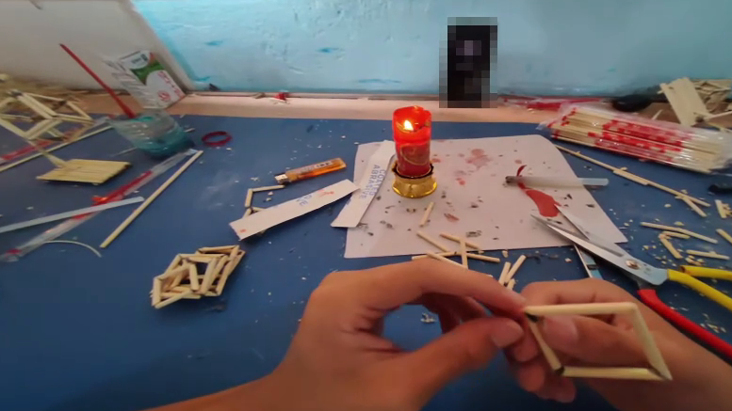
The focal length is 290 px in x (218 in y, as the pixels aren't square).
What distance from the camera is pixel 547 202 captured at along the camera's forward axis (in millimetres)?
301

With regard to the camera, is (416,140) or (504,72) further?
(504,72)

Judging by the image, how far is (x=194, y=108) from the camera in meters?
0.567

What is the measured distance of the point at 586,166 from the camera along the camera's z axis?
0.336m

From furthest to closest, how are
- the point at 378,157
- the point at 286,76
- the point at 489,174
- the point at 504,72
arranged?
the point at 286,76 > the point at 504,72 > the point at 378,157 > the point at 489,174

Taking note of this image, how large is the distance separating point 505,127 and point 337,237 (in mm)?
338

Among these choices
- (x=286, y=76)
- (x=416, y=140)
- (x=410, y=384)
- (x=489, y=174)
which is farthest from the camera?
(x=286, y=76)

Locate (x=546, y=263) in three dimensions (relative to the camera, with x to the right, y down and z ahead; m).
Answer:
(0.169, 0.073, 0.253)

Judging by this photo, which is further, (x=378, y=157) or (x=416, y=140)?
(x=378, y=157)

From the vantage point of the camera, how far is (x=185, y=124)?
522 millimetres

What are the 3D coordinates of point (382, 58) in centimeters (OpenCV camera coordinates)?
(2.9, -34.6, 49.7)

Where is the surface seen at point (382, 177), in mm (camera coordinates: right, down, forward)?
(21, -46, 363)

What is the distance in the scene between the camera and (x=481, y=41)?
0.426 m

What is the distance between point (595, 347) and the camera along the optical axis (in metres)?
0.107

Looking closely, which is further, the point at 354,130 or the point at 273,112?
the point at 273,112

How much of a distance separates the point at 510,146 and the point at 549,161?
60 mm

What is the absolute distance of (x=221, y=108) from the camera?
1.831 feet

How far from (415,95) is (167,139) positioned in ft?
1.340

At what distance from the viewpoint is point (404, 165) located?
0.300 meters

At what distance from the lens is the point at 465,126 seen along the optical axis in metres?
0.438

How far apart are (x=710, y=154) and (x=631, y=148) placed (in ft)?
0.291

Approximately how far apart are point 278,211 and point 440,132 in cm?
27.8

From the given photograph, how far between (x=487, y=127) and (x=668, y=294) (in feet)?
1.133
